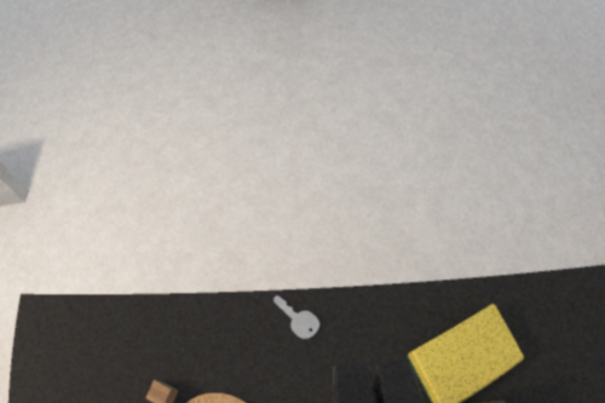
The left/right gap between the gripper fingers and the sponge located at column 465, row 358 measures 12.2 centimeters right.
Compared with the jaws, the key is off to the left.
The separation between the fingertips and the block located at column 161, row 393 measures 29.9 centimeters.
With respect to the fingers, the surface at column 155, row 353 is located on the left.
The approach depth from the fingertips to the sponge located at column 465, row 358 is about 21.5 centimeters.
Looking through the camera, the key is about 35.7 centimeters away.
